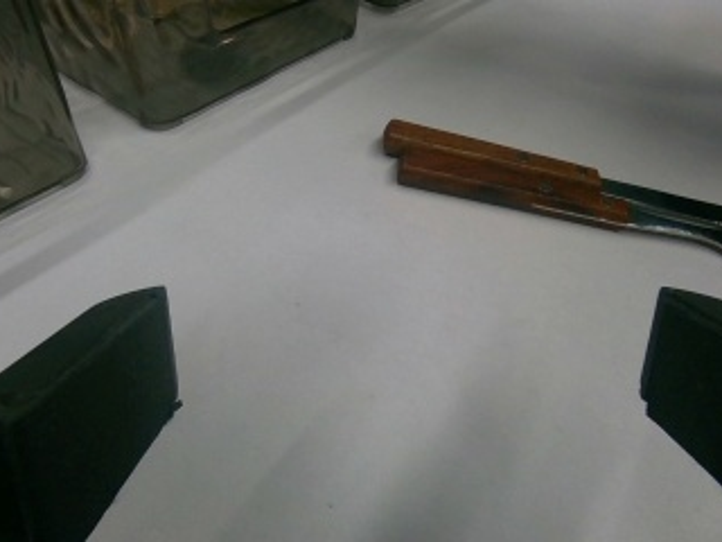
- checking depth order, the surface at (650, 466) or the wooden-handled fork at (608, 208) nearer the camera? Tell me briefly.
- The surface at (650, 466) is the nearer one.
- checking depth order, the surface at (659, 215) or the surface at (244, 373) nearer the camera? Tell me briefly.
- The surface at (244, 373) is the nearer one.
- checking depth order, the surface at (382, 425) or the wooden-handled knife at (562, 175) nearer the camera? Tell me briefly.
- The surface at (382, 425) is the nearer one.
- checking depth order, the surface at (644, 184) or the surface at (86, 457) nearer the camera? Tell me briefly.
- The surface at (86, 457) is the nearer one.
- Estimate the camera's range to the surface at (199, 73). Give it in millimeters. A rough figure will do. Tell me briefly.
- It's about 211 mm away.
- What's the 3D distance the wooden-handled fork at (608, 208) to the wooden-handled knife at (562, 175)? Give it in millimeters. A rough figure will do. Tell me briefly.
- About 24 mm apart.
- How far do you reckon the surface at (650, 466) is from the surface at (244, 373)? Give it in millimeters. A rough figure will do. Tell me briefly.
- Around 121 mm.
